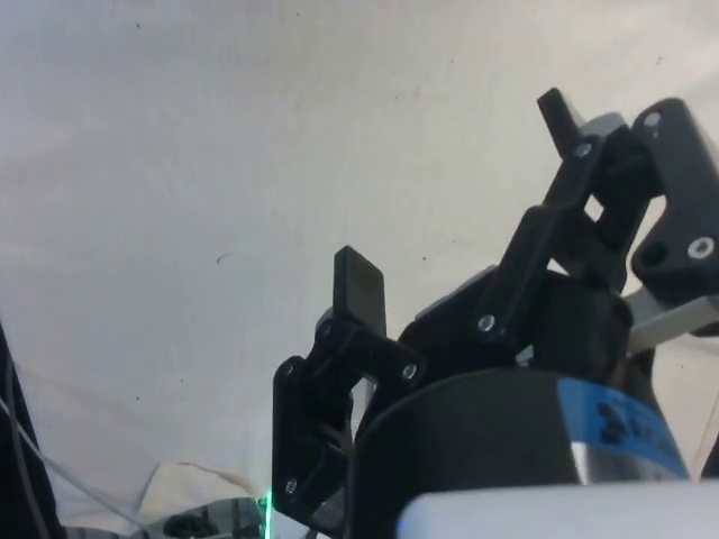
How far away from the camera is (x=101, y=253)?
0.664 metres

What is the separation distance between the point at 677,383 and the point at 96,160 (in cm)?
65.4

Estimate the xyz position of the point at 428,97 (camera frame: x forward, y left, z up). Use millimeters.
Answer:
(582, -57, 157)

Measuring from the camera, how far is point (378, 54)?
0.561m

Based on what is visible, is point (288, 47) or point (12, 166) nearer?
point (288, 47)

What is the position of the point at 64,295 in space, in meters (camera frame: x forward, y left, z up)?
(0.692, 0.299, -0.014)

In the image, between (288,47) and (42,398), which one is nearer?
(288,47)

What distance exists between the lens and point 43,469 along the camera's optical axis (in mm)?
836

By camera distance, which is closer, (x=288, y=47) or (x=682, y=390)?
(x=288, y=47)

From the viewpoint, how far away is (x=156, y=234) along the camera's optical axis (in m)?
0.653

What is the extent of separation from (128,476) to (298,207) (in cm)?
43.8

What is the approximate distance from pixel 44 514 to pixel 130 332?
0.334 metres

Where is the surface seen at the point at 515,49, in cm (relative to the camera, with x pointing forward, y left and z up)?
(56.1, -12.5, 18.9)

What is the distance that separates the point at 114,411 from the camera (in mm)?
786

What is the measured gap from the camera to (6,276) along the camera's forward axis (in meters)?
0.678

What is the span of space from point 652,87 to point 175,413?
595 millimetres

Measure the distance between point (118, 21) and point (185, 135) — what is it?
0.102m

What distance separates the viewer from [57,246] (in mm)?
659

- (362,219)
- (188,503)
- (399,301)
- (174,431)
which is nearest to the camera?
(362,219)

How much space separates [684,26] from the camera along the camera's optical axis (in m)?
0.552

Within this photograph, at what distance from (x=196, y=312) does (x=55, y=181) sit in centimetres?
18.3

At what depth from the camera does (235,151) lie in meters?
0.607

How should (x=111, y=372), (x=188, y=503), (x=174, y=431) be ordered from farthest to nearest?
1. (x=188, y=503)
2. (x=174, y=431)
3. (x=111, y=372)
